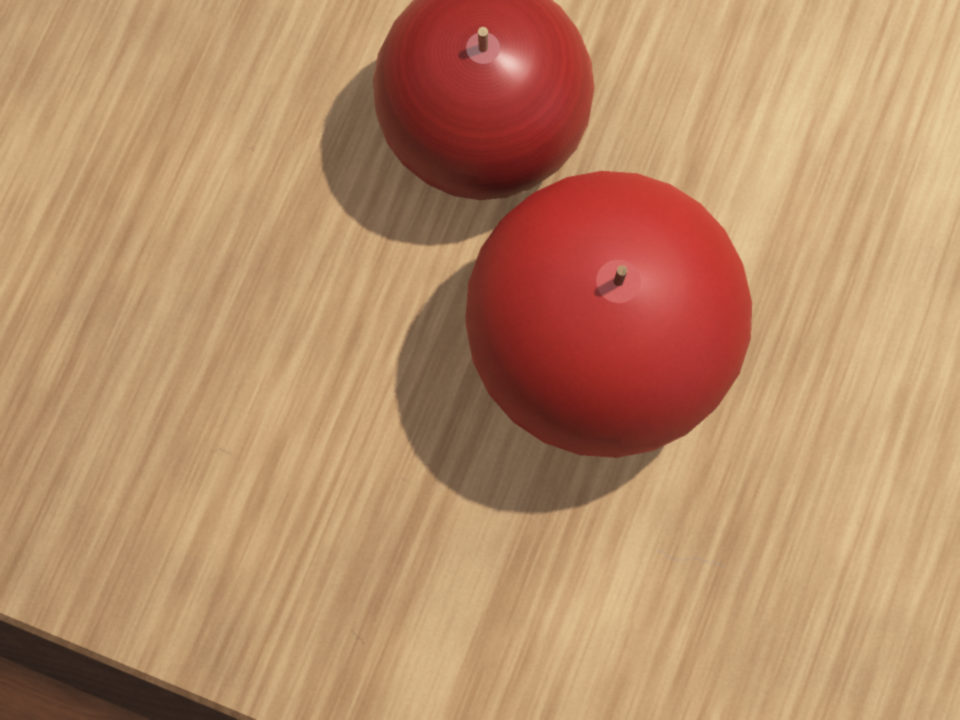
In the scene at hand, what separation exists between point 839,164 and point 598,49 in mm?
79

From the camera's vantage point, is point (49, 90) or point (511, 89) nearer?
point (511, 89)

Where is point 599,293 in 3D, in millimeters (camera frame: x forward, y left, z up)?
(365, -29, 16)

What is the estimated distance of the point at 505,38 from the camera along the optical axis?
0.39 m

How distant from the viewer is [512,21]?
0.40 meters

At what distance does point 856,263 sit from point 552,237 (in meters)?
0.11

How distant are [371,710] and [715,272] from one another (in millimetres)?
153

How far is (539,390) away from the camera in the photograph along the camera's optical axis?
37.4 centimetres

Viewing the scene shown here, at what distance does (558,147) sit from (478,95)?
0.093ft

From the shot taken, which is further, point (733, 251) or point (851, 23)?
point (851, 23)

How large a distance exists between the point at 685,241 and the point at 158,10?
187 millimetres

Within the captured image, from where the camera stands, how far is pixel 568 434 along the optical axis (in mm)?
382

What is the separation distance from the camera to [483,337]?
1.255 feet

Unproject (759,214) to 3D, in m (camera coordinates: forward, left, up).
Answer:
(0.441, -0.082, 0.043)

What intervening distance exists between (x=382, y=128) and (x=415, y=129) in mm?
18

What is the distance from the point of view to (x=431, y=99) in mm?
394

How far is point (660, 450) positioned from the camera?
42.7 centimetres

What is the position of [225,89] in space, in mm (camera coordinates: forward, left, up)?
(450, 76, 81)

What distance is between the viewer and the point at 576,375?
36.7cm

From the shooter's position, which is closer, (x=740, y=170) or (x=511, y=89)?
(x=511, y=89)

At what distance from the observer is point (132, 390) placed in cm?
43.2
